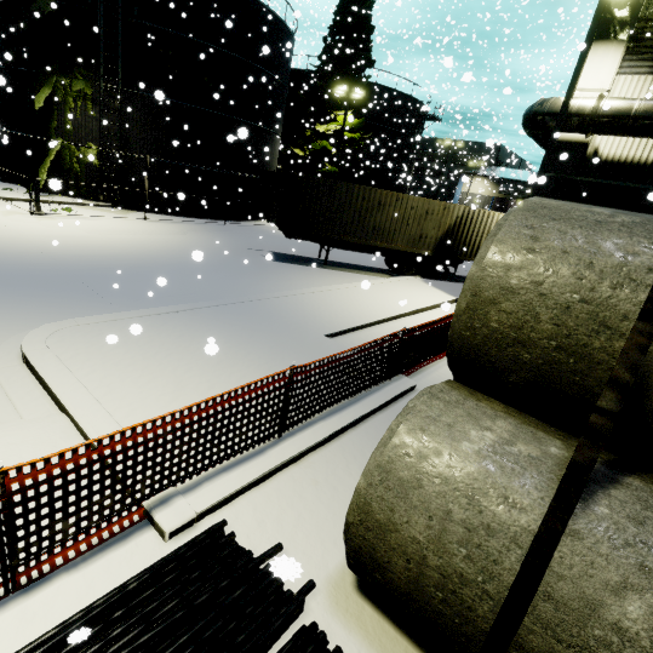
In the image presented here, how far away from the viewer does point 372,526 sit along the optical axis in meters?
3.07

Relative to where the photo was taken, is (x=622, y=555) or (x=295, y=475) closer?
(x=622, y=555)

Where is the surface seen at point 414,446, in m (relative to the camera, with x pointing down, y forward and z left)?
(0.94, 3.11, -0.69)

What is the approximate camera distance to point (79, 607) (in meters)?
3.05

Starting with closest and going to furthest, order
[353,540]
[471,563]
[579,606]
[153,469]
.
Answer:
[579,606], [471,563], [353,540], [153,469]

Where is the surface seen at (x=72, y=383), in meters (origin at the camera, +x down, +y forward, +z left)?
(0.80, 5.40, 3.63)

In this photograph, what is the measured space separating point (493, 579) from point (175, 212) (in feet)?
78.7

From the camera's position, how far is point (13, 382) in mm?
5534

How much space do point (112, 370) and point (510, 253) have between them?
5759 millimetres

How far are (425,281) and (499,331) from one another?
1486cm

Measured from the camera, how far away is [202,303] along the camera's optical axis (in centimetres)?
945

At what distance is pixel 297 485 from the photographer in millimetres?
4755

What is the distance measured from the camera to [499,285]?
3.24 m

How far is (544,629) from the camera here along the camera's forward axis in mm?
2402

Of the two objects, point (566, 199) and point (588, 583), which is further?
point (566, 199)

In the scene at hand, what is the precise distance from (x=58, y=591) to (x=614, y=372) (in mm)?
4526

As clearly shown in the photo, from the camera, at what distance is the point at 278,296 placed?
11210 millimetres

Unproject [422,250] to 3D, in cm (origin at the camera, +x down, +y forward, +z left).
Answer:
(-353, 1791, -435)

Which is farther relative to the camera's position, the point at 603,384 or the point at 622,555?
the point at 603,384

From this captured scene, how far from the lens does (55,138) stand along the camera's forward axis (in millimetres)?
19855

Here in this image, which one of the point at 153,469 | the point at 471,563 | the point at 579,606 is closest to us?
the point at 579,606

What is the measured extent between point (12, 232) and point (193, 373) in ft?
39.3

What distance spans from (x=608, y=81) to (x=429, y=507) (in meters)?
14.8
